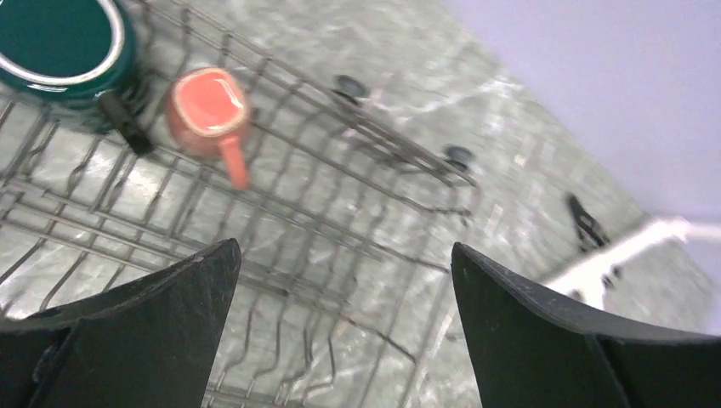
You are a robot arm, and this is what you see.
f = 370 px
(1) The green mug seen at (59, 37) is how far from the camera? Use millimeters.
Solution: 209 millimeters
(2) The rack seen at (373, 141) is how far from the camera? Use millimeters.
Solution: 398 millimeters
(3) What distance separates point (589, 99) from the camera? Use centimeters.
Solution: 46.2 centimeters
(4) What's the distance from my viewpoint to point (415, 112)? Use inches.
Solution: 16.6 inches
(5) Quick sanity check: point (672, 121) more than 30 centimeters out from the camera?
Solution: yes
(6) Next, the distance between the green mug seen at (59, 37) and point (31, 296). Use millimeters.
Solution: 198 millimeters
